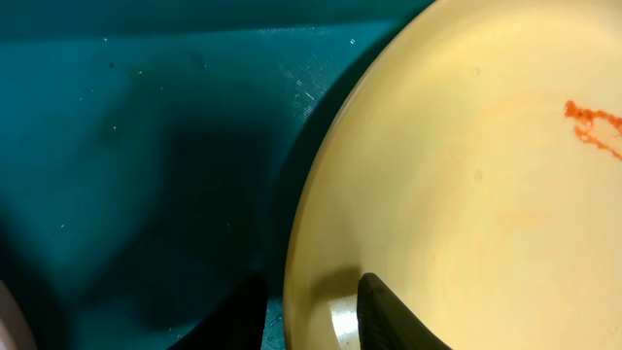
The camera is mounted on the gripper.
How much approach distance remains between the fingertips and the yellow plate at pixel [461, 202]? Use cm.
1.9
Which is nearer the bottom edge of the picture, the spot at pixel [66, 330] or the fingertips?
The spot at pixel [66, 330]
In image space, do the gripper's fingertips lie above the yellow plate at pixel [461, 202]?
No
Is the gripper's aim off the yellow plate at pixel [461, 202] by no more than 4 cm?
No
